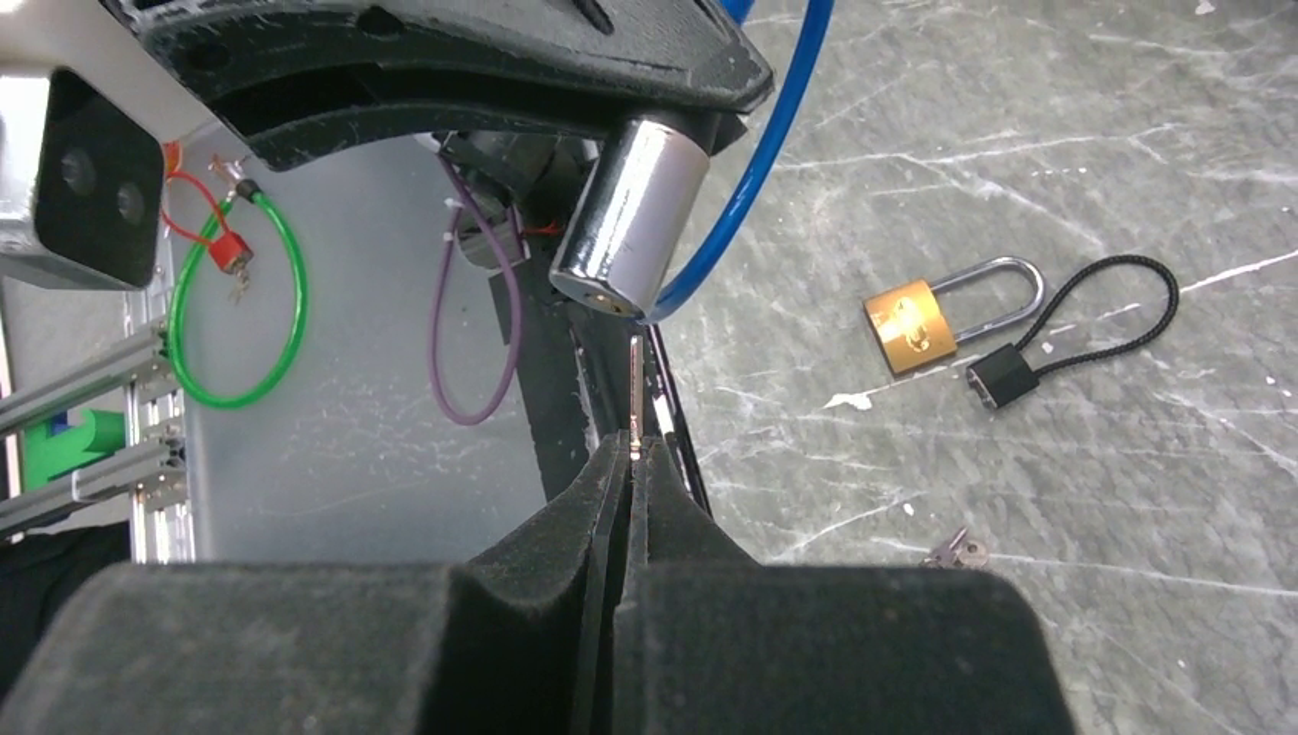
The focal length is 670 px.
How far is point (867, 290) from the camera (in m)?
0.488
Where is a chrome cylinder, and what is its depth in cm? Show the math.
Location: (651, 169)
Opposite edges: (582, 198), (679, 236)
Apparent size = sqrt((679 - 582)**2 + (236 - 198)**2) = 104 px
Actual size ~ 2.3 cm
Distance from the camera = focal length * actual size / apparent size = 670 * 2.3 / 104 = 14.8 cm
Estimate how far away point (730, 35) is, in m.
0.146
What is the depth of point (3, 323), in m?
0.812
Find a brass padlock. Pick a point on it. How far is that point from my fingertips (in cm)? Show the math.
Where the fingertips would meet: pixel (635, 448), depth ~ 14.9 cm
Brass padlock: pixel (913, 329), depth ~ 45.8 cm
Forward = object depth - fingertip depth = 45.8 - 14.9 = 30.9 cm
Right of the fingertips ~ 18.0 cm
Down from the fingertips ~ -4.3 cm
Distance = sqrt(forward**2 + right**2 + down**2) = sqrt(30.9**2 + 18.0**2 + (-4.3)**2) = 36.0 cm
